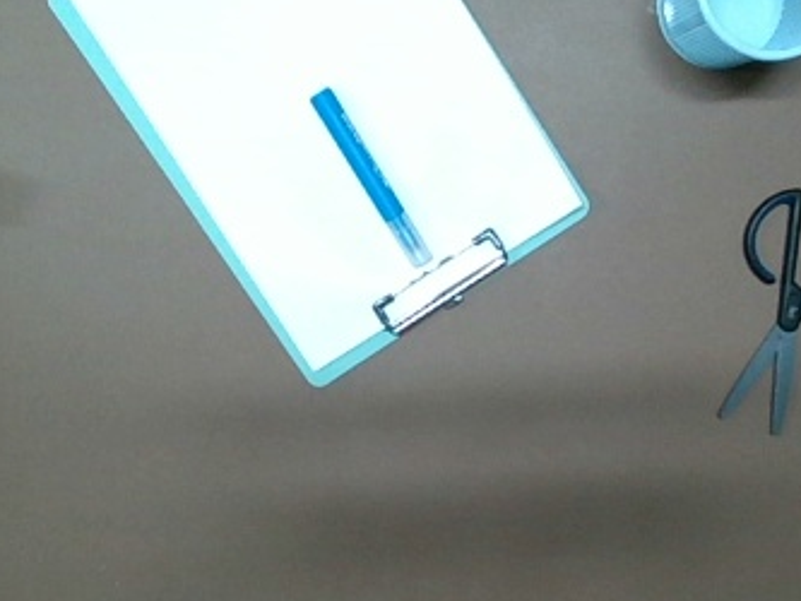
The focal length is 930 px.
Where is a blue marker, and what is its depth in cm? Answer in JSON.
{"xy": [323, 102], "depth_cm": 59.3}
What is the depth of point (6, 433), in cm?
63.9
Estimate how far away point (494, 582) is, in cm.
65.3
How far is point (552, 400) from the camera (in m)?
0.63
